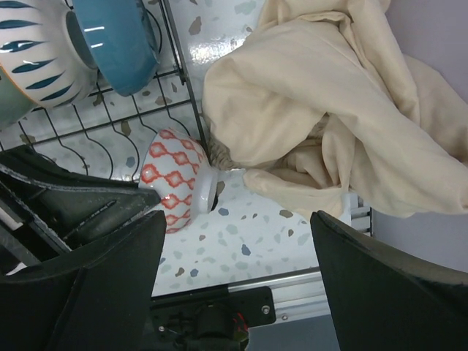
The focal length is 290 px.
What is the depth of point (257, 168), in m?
0.342
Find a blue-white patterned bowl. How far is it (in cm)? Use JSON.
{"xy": [46, 58], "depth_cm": 24.5}
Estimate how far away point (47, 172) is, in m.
0.228
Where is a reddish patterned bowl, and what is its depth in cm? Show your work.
Position in the image: (176, 170)
Opposite edges: (154, 138), (198, 213)
Size in the image = √((198 − 154)² + (213 − 138)²) = 87 px
Physical size ≈ 8.5 cm
Depth = focal length × physical size / size in the image = 290 × 8.5 / 87 = 28.3 cm
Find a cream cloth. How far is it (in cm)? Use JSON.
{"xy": [324, 62], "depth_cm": 26.7}
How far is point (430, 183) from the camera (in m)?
0.246
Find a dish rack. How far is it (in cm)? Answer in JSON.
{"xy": [99, 137], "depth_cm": 37.7}
